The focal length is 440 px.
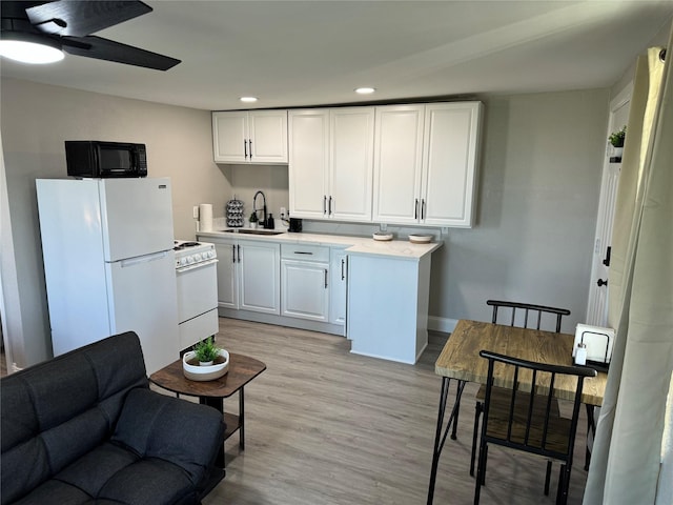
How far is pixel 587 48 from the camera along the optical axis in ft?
7.86

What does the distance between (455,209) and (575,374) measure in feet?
8.25

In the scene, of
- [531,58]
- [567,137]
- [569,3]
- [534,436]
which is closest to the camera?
[569,3]

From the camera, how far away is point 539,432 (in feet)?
6.68

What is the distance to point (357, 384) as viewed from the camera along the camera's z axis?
11.6 feet

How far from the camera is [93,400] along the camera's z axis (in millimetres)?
1955

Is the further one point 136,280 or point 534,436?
point 136,280

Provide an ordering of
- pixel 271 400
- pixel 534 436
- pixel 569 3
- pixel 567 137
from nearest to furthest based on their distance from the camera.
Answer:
1. pixel 569 3
2. pixel 534 436
3. pixel 271 400
4. pixel 567 137

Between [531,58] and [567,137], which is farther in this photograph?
[567,137]

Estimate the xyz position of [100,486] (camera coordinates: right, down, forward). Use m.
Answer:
(-0.92, 0.91, 1.72)

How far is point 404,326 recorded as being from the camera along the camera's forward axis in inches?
152

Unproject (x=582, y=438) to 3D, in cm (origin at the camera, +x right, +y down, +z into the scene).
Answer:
(156, 118, 281)

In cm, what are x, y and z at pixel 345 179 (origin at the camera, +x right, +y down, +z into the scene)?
(9, -74, 445)

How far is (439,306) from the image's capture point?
15.2 feet

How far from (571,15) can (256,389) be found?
304 centimetres

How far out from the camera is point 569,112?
3848 millimetres

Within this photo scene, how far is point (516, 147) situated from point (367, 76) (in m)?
1.78

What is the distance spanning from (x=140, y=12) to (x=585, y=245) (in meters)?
3.93

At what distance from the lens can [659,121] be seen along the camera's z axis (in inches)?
54.9

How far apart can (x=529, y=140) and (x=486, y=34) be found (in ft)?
7.20

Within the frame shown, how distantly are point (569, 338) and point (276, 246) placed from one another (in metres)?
2.92

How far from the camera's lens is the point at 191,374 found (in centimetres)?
235

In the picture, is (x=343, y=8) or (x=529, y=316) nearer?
(x=343, y=8)
